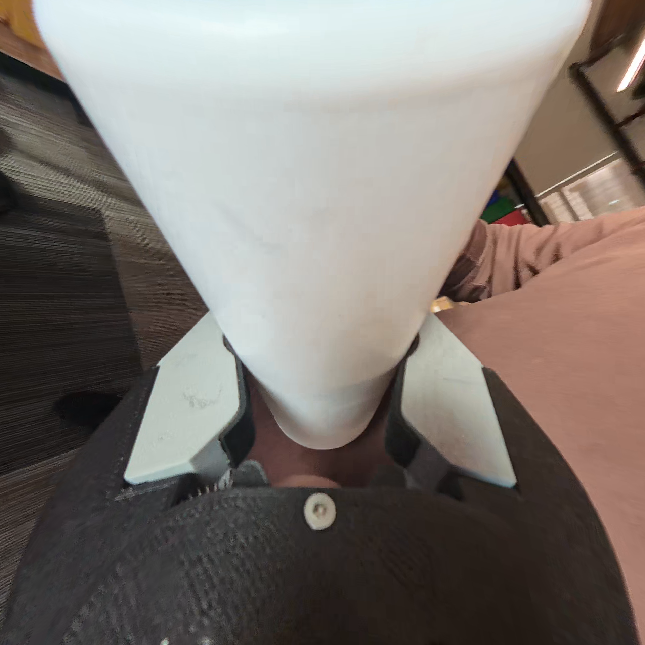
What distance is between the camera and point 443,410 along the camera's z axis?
0.074m

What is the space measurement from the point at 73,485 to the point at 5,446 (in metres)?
1.064

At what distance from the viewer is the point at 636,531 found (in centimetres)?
12.2

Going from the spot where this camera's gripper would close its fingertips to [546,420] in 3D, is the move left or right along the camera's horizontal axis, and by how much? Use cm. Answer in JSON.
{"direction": "right", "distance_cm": 13.5}

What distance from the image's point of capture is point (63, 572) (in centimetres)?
4.6

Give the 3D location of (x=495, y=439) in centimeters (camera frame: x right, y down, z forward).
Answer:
(4.2, 2.9, 6.6)

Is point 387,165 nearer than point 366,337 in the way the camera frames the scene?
Yes

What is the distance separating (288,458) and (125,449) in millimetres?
159

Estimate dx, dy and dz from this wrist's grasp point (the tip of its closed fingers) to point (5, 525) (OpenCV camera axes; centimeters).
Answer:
(-78.0, 51.6, 51.4)

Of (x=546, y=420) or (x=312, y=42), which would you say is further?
(x=546, y=420)

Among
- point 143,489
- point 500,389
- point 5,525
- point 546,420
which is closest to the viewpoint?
point 143,489

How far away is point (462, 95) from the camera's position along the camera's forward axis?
36mm

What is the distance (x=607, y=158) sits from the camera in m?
3.262

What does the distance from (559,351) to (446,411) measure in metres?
0.174

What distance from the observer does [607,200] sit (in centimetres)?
329.6

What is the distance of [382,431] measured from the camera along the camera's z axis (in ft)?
0.611

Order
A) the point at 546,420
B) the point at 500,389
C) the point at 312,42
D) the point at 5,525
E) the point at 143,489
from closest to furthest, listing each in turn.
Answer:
the point at 312,42 → the point at 143,489 → the point at 500,389 → the point at 546,420 → the point at 5,525

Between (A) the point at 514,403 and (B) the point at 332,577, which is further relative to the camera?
(A) the point at 514,403

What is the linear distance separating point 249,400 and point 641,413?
204mm

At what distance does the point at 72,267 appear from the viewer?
0.988 metres

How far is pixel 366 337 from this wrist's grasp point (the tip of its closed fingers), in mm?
84

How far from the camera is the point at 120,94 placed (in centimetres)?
3.7

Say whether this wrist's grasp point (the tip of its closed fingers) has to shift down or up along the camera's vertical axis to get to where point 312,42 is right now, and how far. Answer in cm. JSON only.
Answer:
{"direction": "up", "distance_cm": 1.8}

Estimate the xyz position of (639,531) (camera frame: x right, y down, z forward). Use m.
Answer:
(0.142, 0.094, 0.121)

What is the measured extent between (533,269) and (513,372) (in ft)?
0.796

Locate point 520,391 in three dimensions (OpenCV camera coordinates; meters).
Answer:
(0.132, 0.046, 0.179)

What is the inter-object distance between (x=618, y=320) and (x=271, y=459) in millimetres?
264
